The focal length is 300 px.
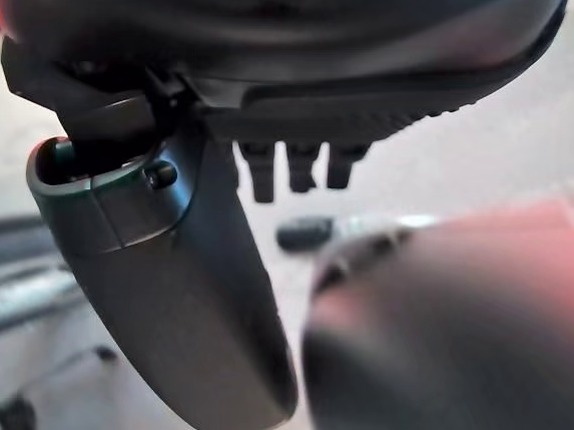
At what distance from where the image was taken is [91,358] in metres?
0.565

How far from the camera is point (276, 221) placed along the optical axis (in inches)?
23.39

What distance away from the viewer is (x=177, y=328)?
7.2 cm

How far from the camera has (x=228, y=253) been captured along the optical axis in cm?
6.9

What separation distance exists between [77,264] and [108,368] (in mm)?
653

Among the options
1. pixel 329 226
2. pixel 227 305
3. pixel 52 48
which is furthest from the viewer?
pixel 329 226

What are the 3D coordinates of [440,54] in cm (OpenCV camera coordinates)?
(2.6, -2.7, 5.5)

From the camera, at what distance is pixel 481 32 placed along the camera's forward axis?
0.172 feet

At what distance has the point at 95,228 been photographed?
59 mm

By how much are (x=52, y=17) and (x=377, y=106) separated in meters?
0.057

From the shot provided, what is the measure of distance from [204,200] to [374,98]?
0.131 ft

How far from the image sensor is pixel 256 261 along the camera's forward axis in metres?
0.081

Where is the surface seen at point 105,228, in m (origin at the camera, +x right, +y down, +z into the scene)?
(-0.036, 0.003, 0.059)

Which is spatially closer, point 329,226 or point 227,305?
point 227,305

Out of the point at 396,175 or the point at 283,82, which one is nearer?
the point at 283,82

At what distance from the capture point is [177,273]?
6.4 cm

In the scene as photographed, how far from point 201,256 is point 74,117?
35mm

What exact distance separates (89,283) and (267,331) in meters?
0.046

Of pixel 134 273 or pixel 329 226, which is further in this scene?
pixel 329 226

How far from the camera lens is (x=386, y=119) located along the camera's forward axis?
0.069m

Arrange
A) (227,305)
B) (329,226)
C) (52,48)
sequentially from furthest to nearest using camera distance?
(329,226) → (227,305) → (52,48)

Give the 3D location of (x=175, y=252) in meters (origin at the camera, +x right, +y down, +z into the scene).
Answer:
(-0.023, 0.008, 0.062)
